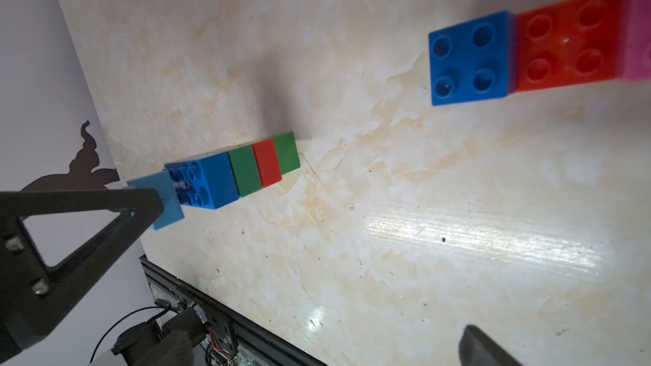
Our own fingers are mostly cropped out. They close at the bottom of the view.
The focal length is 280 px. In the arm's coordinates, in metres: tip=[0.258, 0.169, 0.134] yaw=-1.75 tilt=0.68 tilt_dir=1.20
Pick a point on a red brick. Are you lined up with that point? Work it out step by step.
Red brick: at (566, 51)
Going straight down, the gripper lands at: (444, 216)
Error right in the picture ≈ 0.043 m
Error up in the picture ≈ 0.092 m
Picture right, in the arm's axes = (cos(yaw), sin(yaw)) = (cos(-1.75), sin(-1.75)) = (-0.178, -0.984)
Picture up, in the arm's axes = (-sin(yaw), cos(yaw)) = (0.984, -0.178)
Move = error right * picture right + error up * picture up = 0.043 * (-0.178, -0.984) + 0.092 * (0.984, -0.178) = (0.083, -0.059) m
Goal = tip + move = (0.258, 0.169) + (0.083, -0.059) = (0.341, 0.110) m
Distance to move = sqrt(0.083^2 + (-0.059)^2) = 0.102 m
Lined up (within 0.02 m)? 0.102 >= 0.02, so no
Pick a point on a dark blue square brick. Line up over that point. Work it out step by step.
Dark blue square brick: at (470, 59)
Going straight down, the gripper lands at: (444, 216)
Error right in the picture ≈ 0.011 m
Error up in the picture ≈ 0.088 m
Picture right, in the arm's axes = (cos(yaw), sin(yaw)) = (cos(-1.75), sin(-1.75)) = (-0.178, -0.984)
Picture up, in the arm's axes = (-sin(yaw), cos(yaw)) = (0.984, -0.178)
Move = error right * picture right + error up * picture up = 0.011 * (-0.178, -0.984) + 0.088 * (0.984, -0.178) = (0.085, -0.026) m
Goal = tip + move = (0.258, 0.169) + (0.085, -0.026) = (0.343, 0.143) m
Distance to move = sqrt(0.085^2 + (-0.026)^2) = 0.089 m
Lined up before the move (within 0.02 m)? 0.089 >= 0.02, so no
